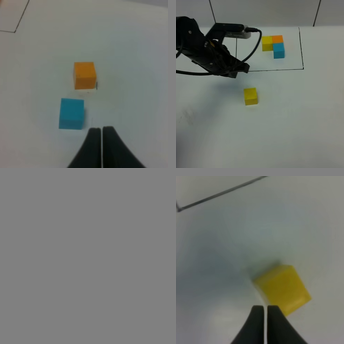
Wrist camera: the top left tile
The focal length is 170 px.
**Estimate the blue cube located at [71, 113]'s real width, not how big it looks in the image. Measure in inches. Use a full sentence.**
Measured across, the blue cube located at [71, 113] comes to 1.9 inches.

